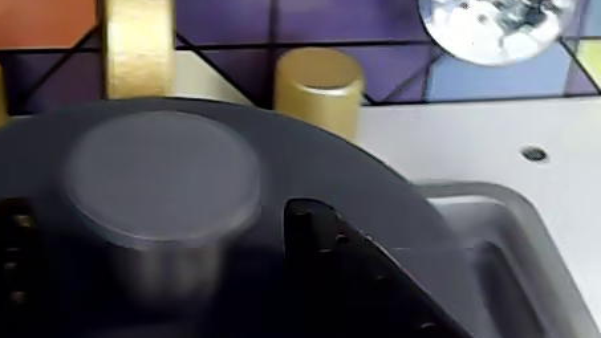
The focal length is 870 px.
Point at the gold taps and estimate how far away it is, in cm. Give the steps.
Position in the image: (138, 11)
Edge pixels: (103, 11), (172, 9)
Apparent span = sqrt((172 - 103)^2 + (11 - 9)^2) = 69 px
Actual span ≈ 1.5 cm
Depth = focal length * actual span / apparent span = 870 * 1.5 / 69 = 18.9 cm
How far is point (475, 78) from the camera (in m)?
0.297
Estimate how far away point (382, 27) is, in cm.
27.6
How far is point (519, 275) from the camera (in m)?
0.224
